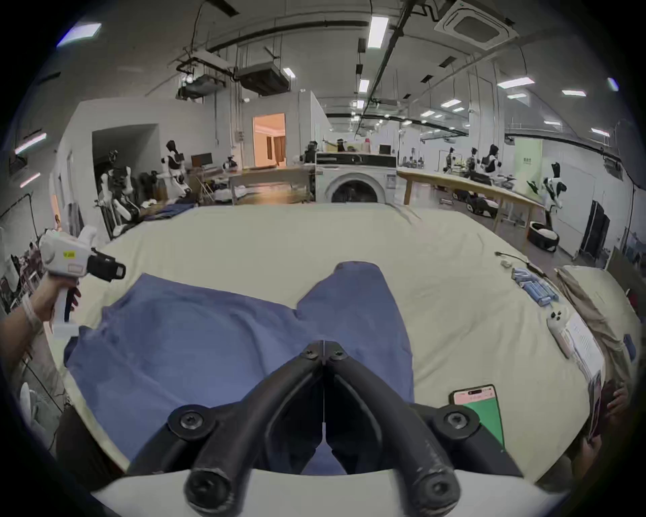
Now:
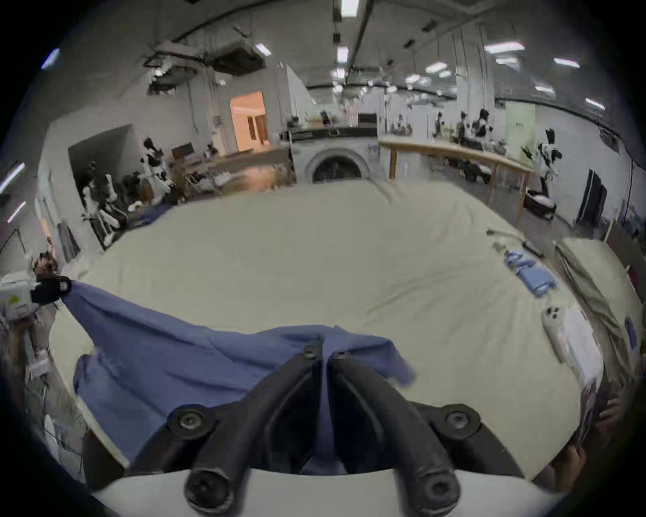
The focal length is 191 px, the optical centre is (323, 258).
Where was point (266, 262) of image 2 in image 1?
[296, 261]
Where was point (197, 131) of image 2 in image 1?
[218, 143]
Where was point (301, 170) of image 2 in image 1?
[322, 190]
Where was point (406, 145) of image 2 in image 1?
[421, 176]
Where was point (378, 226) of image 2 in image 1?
[399, 242]
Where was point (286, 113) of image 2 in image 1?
[305, 137]
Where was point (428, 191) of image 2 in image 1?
[441, 217]
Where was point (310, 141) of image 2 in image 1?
[333, 163]
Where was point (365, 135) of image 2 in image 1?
[384, 164]
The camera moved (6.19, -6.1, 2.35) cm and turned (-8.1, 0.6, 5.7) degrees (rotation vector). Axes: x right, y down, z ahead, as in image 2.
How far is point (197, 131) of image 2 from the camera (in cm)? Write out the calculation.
In image 1: (218, 143)
Lens distortion: too large to triangulate
Estimated depth: about 378.6 cm
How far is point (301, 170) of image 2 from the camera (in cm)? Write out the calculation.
In image 1: (322, 190)
Lens distortion: too large to triangulate
Estimated depth: about 124.2 cm
